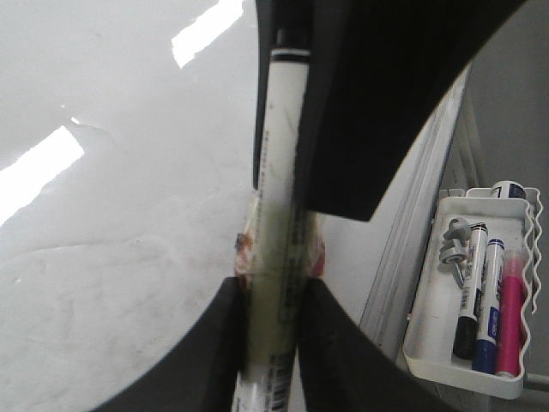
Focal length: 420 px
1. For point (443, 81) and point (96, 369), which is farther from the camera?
point (96, 369)
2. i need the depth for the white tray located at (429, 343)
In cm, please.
37 cm
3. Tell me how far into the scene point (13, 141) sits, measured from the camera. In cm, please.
19 cm
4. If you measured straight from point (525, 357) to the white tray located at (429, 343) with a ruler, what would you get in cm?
7 cm
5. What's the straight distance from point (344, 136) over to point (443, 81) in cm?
2 cm
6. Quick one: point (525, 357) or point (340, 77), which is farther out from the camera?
point (525, 357)
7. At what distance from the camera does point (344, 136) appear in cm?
9 cm
